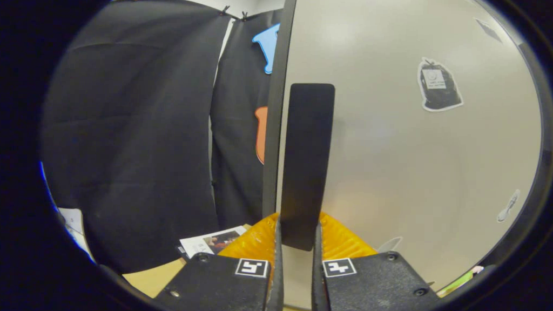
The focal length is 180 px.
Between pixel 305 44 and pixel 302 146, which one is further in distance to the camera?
pixel 305 44

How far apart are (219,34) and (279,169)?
2.831 feet

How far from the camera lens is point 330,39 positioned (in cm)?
11.9

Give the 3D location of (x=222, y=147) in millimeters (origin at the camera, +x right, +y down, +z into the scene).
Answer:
(-231, -38, 711)

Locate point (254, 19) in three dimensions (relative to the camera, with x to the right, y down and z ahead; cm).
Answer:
(-14.4, -77.9, 61.2)

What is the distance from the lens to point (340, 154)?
132mm

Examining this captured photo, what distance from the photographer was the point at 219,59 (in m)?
0.679

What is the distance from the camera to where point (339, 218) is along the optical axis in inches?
5.44

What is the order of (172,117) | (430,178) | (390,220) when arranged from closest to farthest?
(430,178)
(390,220)
(172,117)

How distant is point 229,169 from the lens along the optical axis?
2.382 ft

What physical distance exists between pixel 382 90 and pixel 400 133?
40 millimetres

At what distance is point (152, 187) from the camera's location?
0.574 meters

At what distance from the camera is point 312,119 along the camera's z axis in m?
0.103

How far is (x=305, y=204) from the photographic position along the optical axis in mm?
115

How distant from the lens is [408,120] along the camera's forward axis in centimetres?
9.9

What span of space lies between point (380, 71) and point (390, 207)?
12.9 centimetres

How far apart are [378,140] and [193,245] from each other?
1.934ft

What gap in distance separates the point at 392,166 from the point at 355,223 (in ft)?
0.216

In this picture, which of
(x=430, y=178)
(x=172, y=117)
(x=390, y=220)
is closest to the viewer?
(x=430, y=178)

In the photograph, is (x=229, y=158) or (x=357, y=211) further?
(x=229, y=158)

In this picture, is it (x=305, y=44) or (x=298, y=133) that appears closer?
(x=298, y=133)

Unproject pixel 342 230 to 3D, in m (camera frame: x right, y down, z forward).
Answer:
(0.042, 0.058, 0.099)

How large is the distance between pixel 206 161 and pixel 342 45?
2.415 feet
